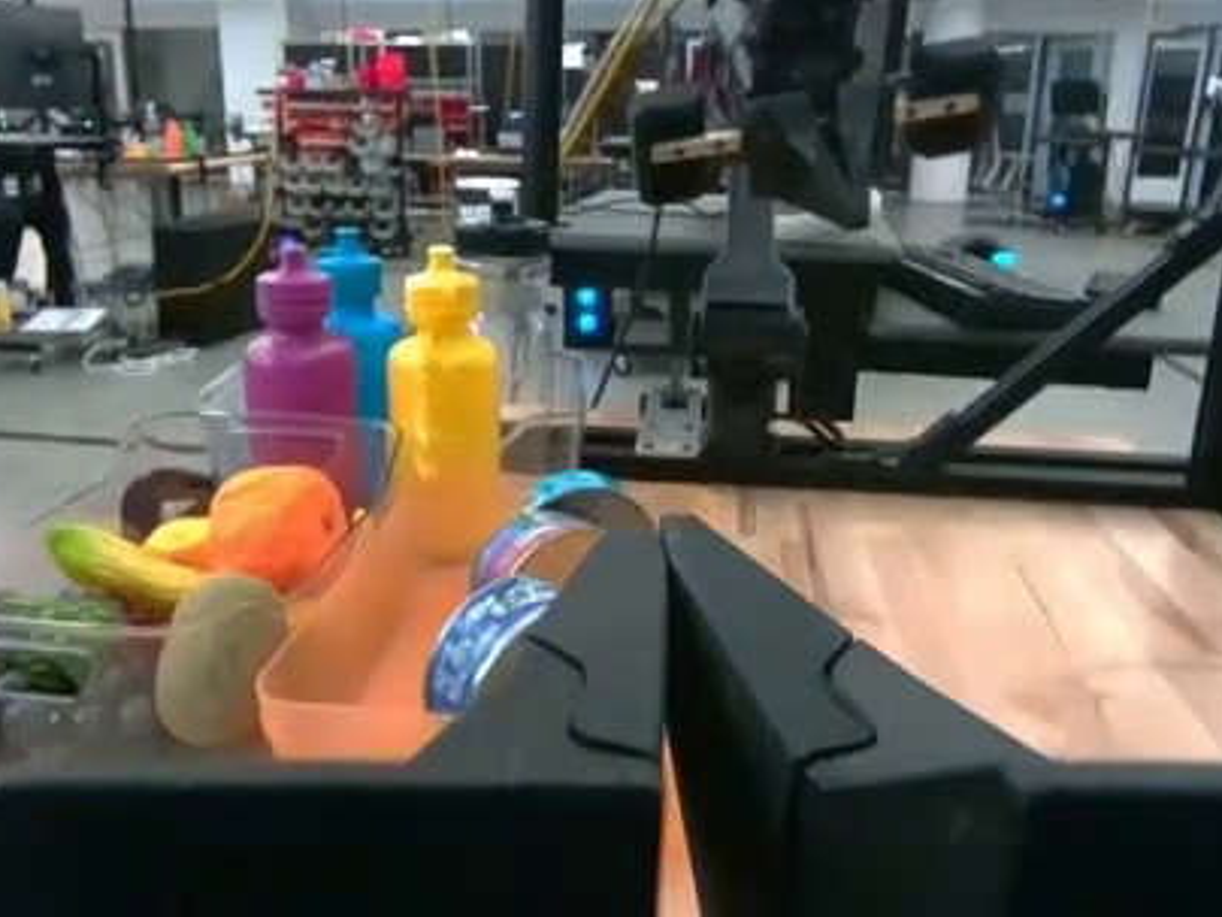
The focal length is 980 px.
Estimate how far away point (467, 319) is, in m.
0.617
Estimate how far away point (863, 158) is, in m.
0.466
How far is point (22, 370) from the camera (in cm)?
419.3
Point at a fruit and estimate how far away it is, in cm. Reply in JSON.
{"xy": [231, 618], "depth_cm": 41.1}
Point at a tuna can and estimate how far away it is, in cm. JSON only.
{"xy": [579, 494], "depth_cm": 54.0}
